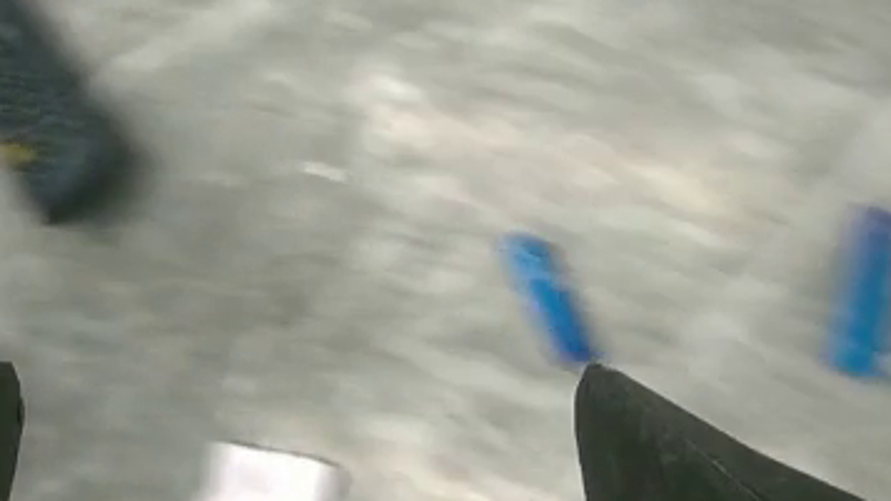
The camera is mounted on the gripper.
### how far from the black remote @ (51, 133) are the gripper tips right now
a) 54 cm
b) 28 cm
b)

### Is 10 cm more than the distance from the fingertips to the blue battery @ (884, 235)?
a) Yes
b) No
b)

